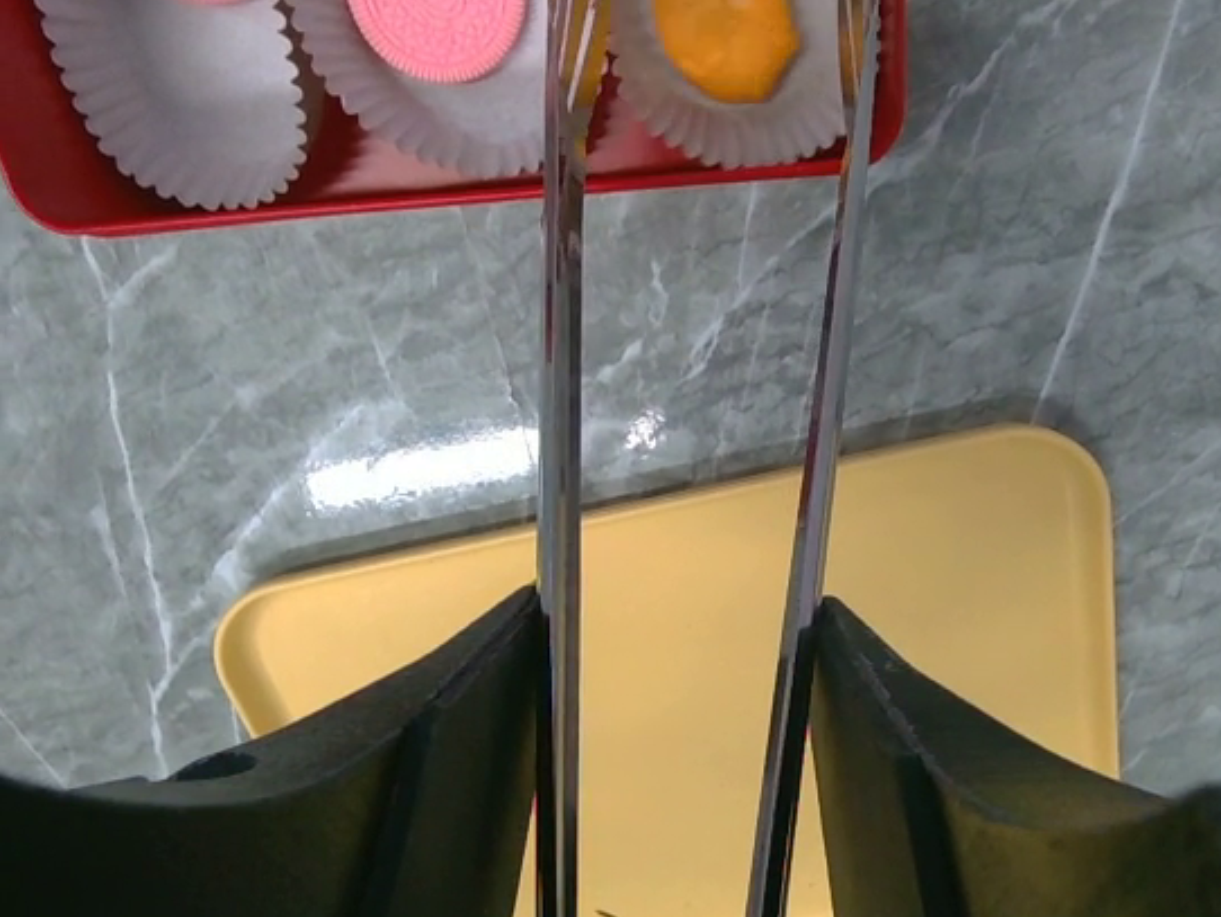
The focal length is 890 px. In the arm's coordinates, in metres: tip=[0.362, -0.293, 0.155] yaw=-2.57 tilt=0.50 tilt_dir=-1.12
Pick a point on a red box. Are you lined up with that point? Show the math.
Red box: at (66, 183)
Where the gripper would land: (673, 394)
Error right in the image ≈ -0.143 m
Error up in the image ≈ 0.065 m
Image right, in the arm's axes = (cos(yaw), sin(yaw)) = (cos(-2.57), sin(-2.57)) = (-0.841, -0.541)
Image up, in the arm's axes = (-sin(yaw), cos(yaw)) = (0.541, -0.841)
Move = error right × image right + error up × image up = -0.143 × (-0.841, -0.541) + 0.065 × (0.541, -0.841) = (0.155, 0.023) m
New position = tip + move = (0.362, -0.293) + (0.155, 0.023) = (0.517, -0.270) m
Length of the move = √(0.155² + 0.023²) = 0.157 m
Lined up (within 0.02 m)? 0.157 ≥ 0.02, so no
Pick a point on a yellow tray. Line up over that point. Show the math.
Yellow tray: at (972, 550)
Where the gripper would land: (673, 394)
Error right in the image ≈ 0.101 m
Error up in the image ≈ -0.055 m
Image right, in the arm's axes = (cos(yaw), sin(yaw)) = (cos(-2.57), sin(-2.57)) = (-0.841, -0.541)
Image up, in the arm's axes = (-sin(yaw), cos(yaw)) = (0.541, -0.841)
Move = error right × image right + error up × image up = 0.101 × (-0.841, -0.541) + (-0.055) × (0.541, -0.841) = (-0.115, -0.008) m
New position = tip + move = (0.362, -0.293) + (-0.115, -0.008) = (0.247, -0.301) m
Length of the move = √((-0.115)² + (-0.008)²) = 0.115 m
Lined up already (within 0.02 m)? 0.115 ≥ 0.02, so no
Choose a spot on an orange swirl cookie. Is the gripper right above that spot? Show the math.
Orange swirl cookie: at (722, 10)
Where the gripper would land: (673, 394)
Error right in the image ≈ 0.013 m
Error up in the image ≈ 0.105 m
Image right, in the arm's axes = (cos(yaw), sin(yaw)) = (cos(-2.57), sin(-2.57)) = (-0.841, -0.541)
Image up, in the arm's axes = (-sin(yaw), cos(yaw)) = (0.541, -0.841)
Move = error right × image right + error up × image up = 0.013 × (-0.841, -0.541) + 0.105 × (0.541, -0.841) = (0.046, -0.095) m
New position = tip + move = (0.362, -0.293) + (0.046, -0.095) = (0.408, -0.388) m
Length of the move = √(0.046² + (-0.095)²) = 0.106 m
Lined up (within 0.02 m)? 0.106 ≥ 0.02, so no
